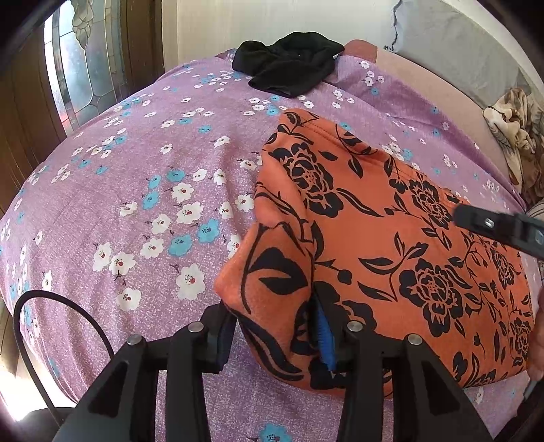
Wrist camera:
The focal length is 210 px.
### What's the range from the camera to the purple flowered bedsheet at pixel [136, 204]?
0.167 m

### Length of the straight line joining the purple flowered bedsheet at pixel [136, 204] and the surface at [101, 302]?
0.097 m

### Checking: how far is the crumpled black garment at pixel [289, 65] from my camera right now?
0.364 m

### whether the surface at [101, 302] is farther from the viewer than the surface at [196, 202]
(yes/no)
no

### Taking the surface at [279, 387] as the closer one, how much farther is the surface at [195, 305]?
0.024 m

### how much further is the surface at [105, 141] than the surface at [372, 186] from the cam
0.042 m

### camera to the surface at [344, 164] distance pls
0.197 m

